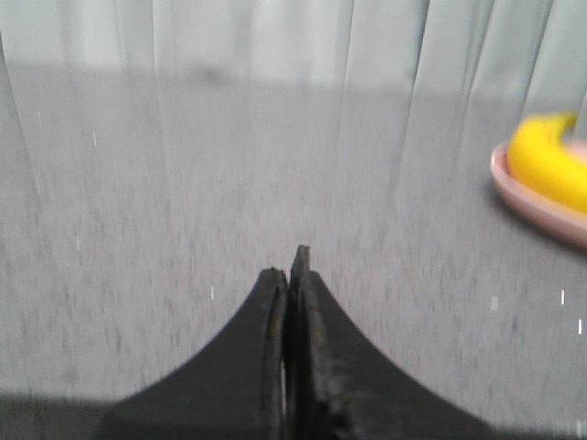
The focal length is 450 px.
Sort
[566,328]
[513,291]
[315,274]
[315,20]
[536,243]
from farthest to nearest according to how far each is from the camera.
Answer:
[315,20], [536,243], [513,291], [566,328], [315,274]

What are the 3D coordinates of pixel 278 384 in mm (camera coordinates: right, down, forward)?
(-3, 33, 80)

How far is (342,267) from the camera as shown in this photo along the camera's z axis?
27.6cm

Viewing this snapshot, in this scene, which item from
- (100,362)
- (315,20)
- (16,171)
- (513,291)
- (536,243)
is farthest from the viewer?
(315,20)

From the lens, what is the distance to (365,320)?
0.765 feet

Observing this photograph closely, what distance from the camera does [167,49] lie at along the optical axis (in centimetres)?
73.9

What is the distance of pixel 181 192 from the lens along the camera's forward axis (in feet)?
1.18

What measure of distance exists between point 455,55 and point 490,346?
2.015 ft

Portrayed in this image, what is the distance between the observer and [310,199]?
36.2cm

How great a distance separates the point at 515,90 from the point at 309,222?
0.60 metres

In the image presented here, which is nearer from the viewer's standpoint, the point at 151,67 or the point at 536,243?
the point at 536,243

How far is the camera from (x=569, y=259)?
30.3cm

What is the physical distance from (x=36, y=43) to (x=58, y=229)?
23.24 inches

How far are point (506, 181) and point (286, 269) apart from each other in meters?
0.20

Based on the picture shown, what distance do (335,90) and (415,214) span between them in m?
0.44

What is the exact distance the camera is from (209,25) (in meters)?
0.72

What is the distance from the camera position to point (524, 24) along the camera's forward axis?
0.72m

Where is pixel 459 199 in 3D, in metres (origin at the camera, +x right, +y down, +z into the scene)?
(0.140, 0.000, 0.382)

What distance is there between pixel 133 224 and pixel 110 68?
21.70 inches

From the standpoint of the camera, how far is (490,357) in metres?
0.21

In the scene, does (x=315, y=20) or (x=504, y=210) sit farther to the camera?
(x=315, y=20)

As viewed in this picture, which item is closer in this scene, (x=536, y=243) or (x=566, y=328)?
(x=566, y=328)

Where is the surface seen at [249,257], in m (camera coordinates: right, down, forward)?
(-0.028, 0.036, 0.280)
